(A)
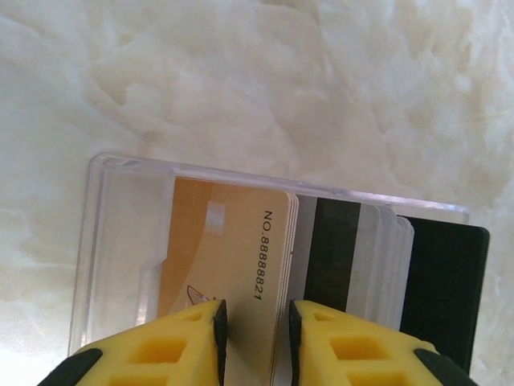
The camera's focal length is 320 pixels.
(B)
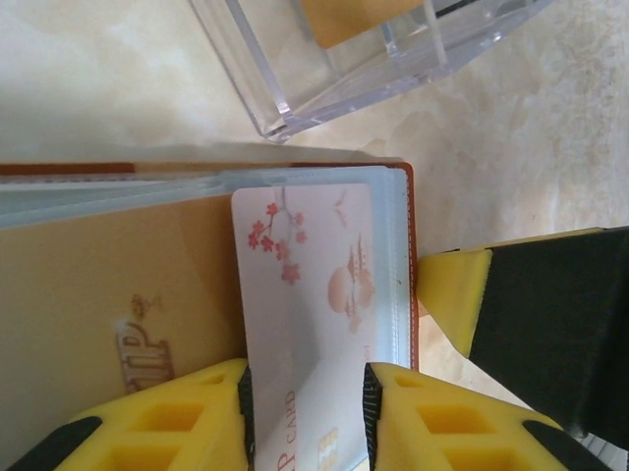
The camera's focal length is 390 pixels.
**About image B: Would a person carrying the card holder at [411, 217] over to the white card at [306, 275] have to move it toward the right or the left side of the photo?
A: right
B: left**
B

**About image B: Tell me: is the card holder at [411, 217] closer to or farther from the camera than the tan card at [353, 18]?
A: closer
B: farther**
B

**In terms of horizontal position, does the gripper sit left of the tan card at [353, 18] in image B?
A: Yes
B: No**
A

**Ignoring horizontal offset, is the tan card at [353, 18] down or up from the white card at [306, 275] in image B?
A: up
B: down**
A

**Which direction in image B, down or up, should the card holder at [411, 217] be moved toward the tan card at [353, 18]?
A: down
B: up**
B

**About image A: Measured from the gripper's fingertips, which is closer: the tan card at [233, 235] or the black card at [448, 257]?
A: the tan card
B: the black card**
A

